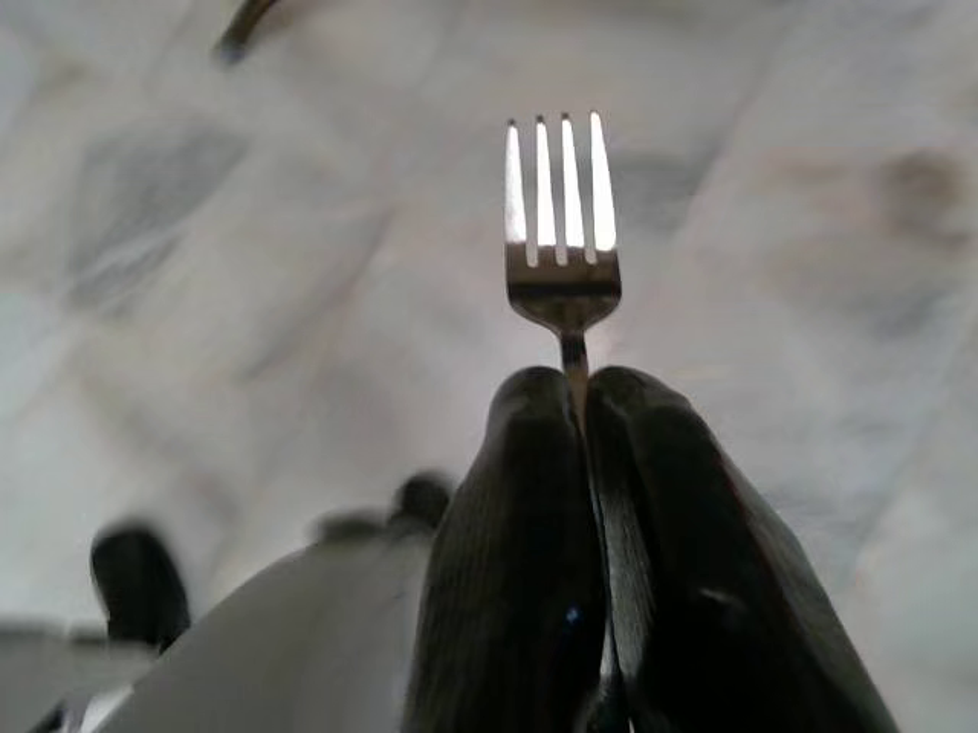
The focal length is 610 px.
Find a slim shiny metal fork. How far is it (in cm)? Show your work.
Pixel: (566, 289)
Endpoints: (508, 279), (618, 269)
Span in the image = √((618 − 508)² + (279 − 269)²) = 110 px
Physical span ≈ 2.2 cm
Depth = focal length × physical span / span in the image = 610 × 2.2 / 110 = 12.2 cm
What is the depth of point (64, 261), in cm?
68.0
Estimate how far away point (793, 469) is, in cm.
63.2
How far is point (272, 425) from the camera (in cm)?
64.1
